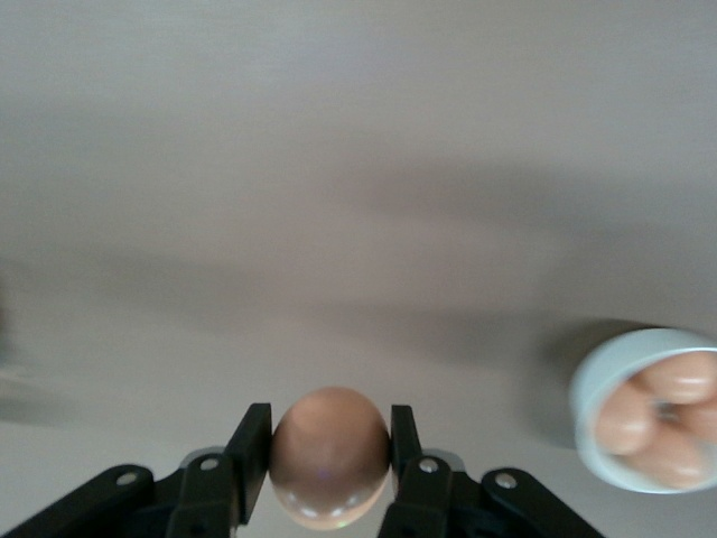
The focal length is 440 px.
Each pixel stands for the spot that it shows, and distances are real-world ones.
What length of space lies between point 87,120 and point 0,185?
0.267 feet

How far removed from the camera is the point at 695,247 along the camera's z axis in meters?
0.28

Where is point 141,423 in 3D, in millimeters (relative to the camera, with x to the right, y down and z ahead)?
(-183, 127, 358)

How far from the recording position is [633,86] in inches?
9.71

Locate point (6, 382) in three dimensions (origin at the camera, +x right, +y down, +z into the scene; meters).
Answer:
(-0.289, 0.091, 0.349)

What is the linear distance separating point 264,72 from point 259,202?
78mm

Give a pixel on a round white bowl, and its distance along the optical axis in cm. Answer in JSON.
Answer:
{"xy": [649, 408], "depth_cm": 27.3}

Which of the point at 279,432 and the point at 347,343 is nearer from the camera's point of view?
the point at 279,432

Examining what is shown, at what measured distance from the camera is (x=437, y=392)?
0.33m

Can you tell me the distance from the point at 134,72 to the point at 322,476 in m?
0.25

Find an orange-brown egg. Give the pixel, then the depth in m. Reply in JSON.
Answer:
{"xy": [331, 454], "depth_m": 0.135}

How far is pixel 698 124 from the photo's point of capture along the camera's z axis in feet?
0.83

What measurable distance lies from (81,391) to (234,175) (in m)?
0.23

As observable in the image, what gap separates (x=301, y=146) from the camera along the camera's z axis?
0.27 m

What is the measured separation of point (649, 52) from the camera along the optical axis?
9.44 inches

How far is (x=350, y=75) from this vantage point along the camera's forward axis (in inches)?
9.92

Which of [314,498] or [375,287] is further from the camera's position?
[375,287]

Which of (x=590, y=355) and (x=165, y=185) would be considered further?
(x=590, y=355)

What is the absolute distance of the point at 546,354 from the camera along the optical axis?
31.3 cm
